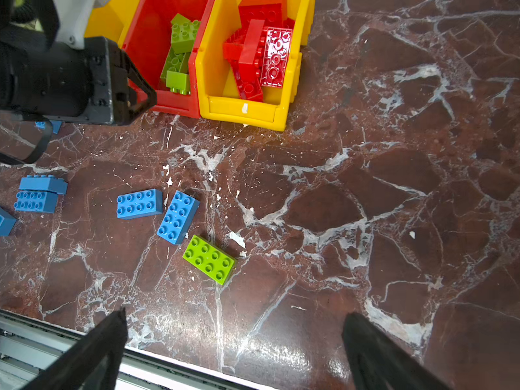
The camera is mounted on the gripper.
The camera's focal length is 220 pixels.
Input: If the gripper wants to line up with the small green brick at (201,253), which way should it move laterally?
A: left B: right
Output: A
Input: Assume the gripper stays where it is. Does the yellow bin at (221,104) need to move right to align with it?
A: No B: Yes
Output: B
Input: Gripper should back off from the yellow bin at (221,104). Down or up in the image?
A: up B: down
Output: B
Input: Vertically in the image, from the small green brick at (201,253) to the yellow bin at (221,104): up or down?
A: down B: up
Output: B
